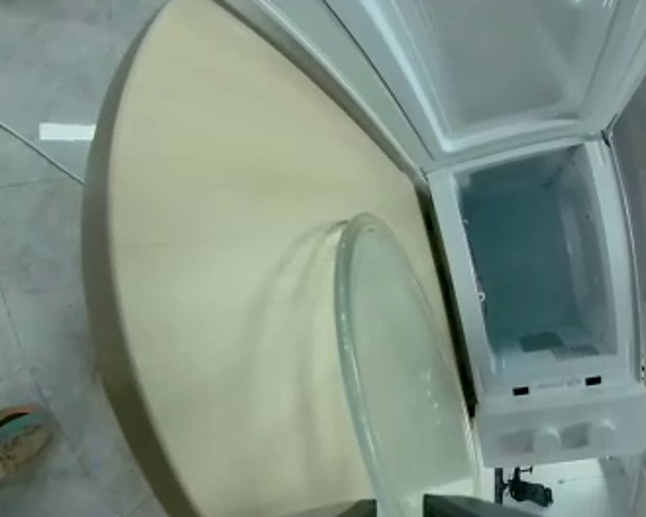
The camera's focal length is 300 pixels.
A string stretched from the spot at pixel (181, 177) to the spot at pixel (199, 407) would measure seven centimetres.
From the viewpoint of this photo, the spot at pixel (633, 134) is two hundred sixteen centimetres away.
The vector from the spot at pixel (633, 134) to the spot at pixel (533, 244) has a length of three hundred fifty-two centimetres.
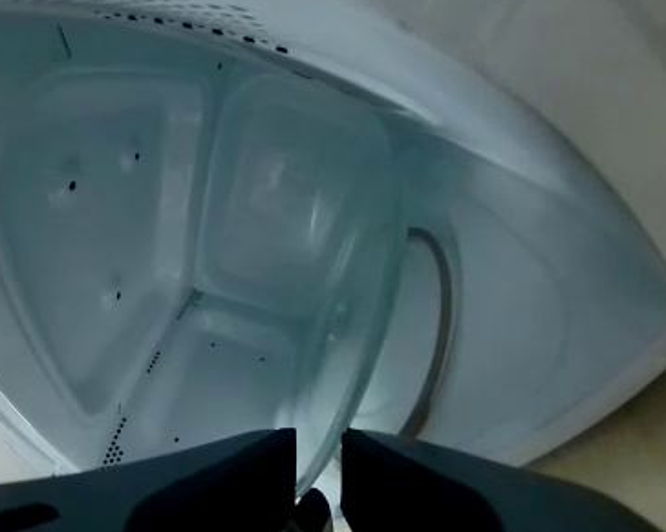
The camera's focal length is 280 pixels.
A string stretched from the spot at pixel (275, 351) to the spot at pixel (198, 419) would measure thirteen centimetres.
From the viewpoint of this photo, the spot at pixel (277, 414) is twenty-seven centimetres away.
The vector from the spot at pixel (498, 222) to the spot at pixel (463, 348) has a length of five centimetres.
